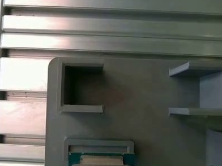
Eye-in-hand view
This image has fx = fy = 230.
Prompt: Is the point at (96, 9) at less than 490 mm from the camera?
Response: Yes

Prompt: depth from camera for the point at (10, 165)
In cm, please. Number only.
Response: 19.2

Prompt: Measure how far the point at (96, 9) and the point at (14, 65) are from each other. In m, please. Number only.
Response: 0.092

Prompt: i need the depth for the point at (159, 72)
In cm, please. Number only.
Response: 20.6

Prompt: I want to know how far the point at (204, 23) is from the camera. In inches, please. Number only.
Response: 8.7

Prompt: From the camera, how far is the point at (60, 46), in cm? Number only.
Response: 20.7

